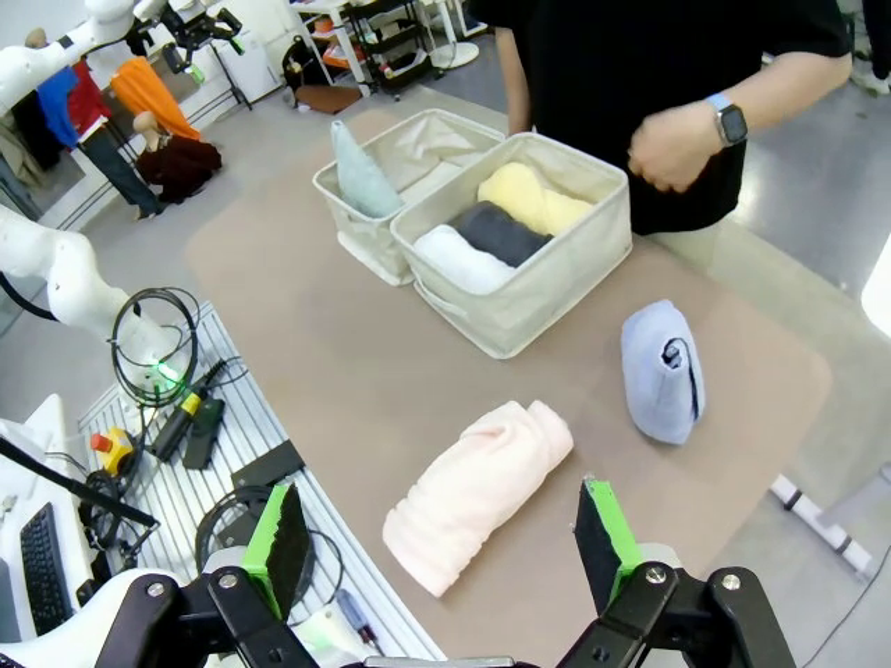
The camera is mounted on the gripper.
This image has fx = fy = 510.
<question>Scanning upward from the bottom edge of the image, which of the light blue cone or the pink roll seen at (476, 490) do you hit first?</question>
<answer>the pink roll</answer>
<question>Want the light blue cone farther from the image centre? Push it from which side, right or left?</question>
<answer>left</answer>
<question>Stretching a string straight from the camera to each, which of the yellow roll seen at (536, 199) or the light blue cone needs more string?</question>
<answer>the yellow roll</answer>
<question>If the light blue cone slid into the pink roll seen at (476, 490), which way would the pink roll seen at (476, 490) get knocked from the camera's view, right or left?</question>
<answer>left</answer>
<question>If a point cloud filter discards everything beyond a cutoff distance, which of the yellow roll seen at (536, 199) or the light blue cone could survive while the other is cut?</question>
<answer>the light blue cone</answer>
